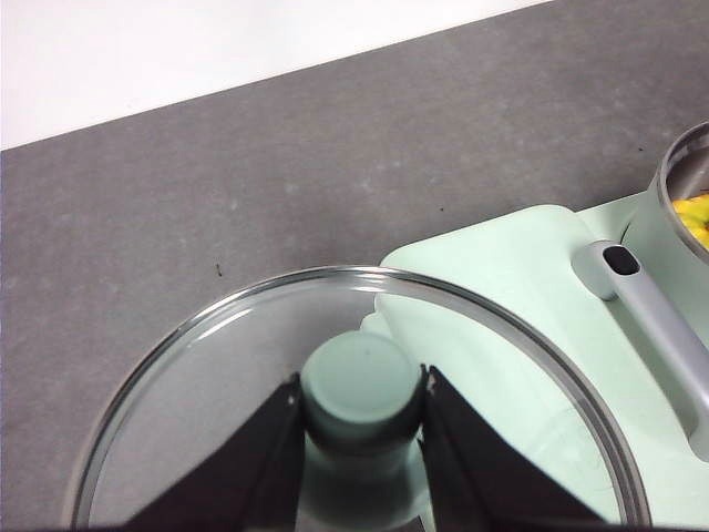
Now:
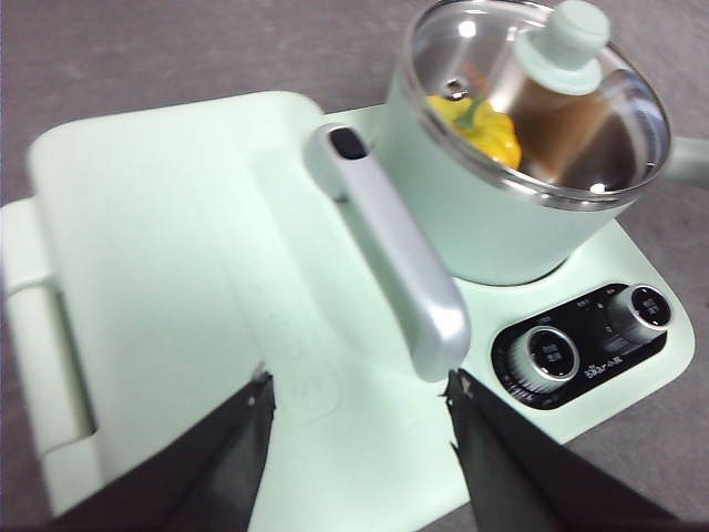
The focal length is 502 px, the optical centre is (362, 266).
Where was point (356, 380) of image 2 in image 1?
[641, 455]
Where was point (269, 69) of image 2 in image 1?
[511, 165]
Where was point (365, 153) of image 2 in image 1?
[637, 268]
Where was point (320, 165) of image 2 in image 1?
[589, 271]
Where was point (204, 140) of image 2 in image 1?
[492, 254]
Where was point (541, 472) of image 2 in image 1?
on the gripper
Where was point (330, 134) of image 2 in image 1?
[603, 251]
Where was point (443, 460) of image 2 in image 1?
out of view
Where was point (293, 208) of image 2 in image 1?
[569, 308]
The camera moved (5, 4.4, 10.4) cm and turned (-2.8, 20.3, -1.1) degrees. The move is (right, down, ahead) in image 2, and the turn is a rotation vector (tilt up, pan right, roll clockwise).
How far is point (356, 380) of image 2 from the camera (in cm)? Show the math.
Match in image 1: (641, 455)
Lens distortion: small
With the camera's turn undone = (641, 455) rotated by (2.8, -20.3, 1.1) degrees = (434, 411)
Shift in x = 434 - 356 = 78 px
Pixels from centre = 434 - 362 = 72 px
Depth = (focal length × move right - pixels from centre × move ahead) / shift = (502 × 5 - 72 × 10.4) / 78 = (2510 - 748.8) / 78 = 1761.2 / 78 = 22.6 cm
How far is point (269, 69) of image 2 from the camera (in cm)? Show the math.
Match in image 1: (511, 165)
Lens distortion: small
With the camera's turn undone = (511, 165) rotated by (2.8, -20.3, 1.1) degrees = (332, 145)
Shift in y = 145 - 69 = 76 px
Pixels from centre = 145 - 266 = -121 px
Depth = (focal length × move down - pixels from centre × move ahead) / shift = (502 × 4.4 - (-121) × 10.4) / 76 = (2208.8 - (-1258.4)) / 76 = 3467.2 / 76 = 45.6 cm
